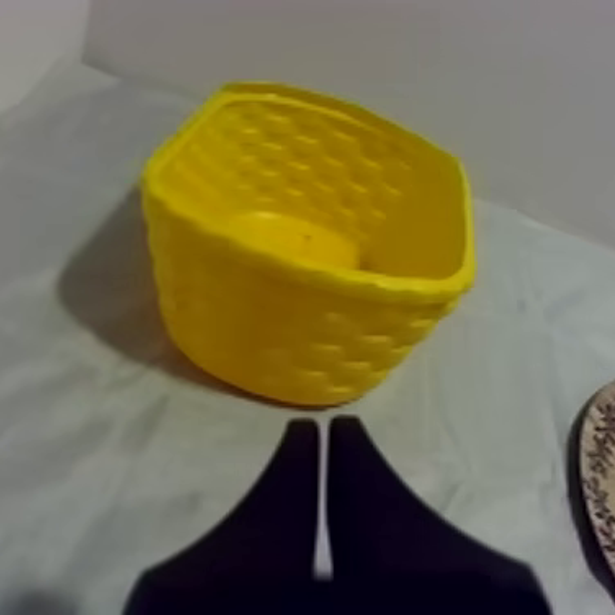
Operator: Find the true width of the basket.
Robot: 6.9 inches
